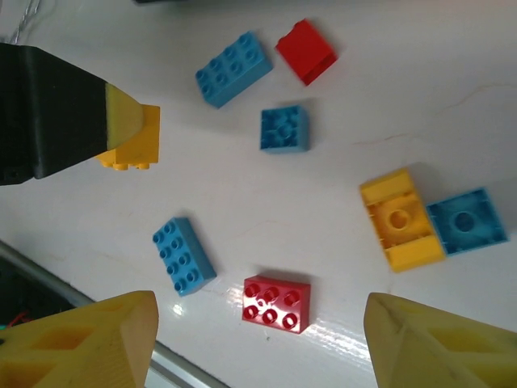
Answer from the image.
**If a ripple spread out evenly in all directions from the camera, which object would it pass first, the small blue brick at pixel column 182, row 254 or the yellow lego at pixel column 409, row 242?
Options: the small blue brick | the yellow lego**
the yellow lego

**If this photo were mirrored horizontally, would the small blue brick at pixel column 182, row 254 appear to the right or left of the yellow lego at pixel column 409, row 242?
Options: right | left**
right

**Is the claim 'the yellow lego at pixel column 409, row 242 is nearer the camera than the small blue brick at pixel column 182, row 254' true?
Options: no | yes**
yes

**From the camera's view, does putting your hand on the left side of the small blue brick at pixel column 182, row 254 and pushing move the small blue brick at pixel column 182, row 254 toward the yellow lego at pixel column 409, row 242?
Options: no | yes**
yes

